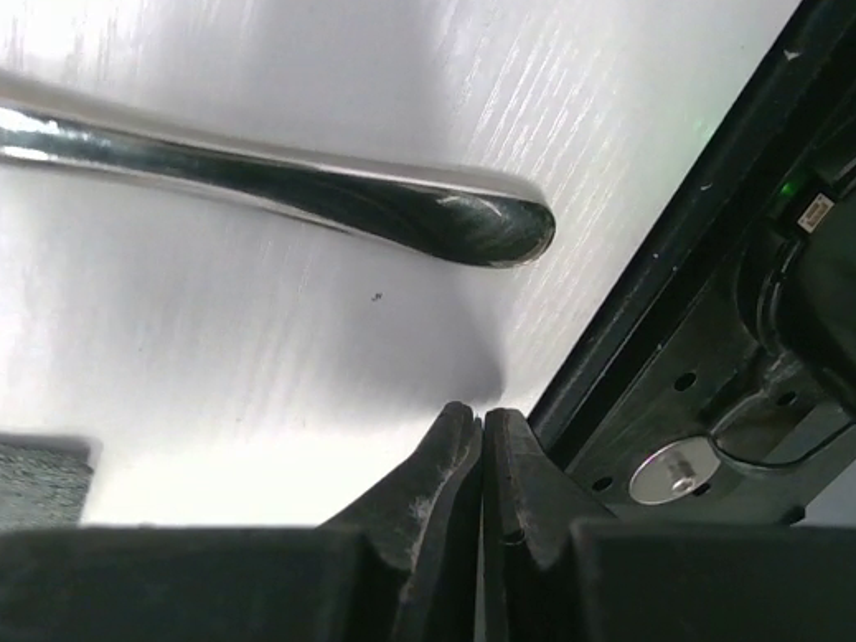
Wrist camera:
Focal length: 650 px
how far forward along the gripper's axis is the shiny metal utensil at column 457, row 217 relative to the finger tips
In mm, please. Leave out the unit.
10
Measure the sideways offset of the shiny metal utensil at column 457, row 217 from the jaws. In mm, please.
4 to the left
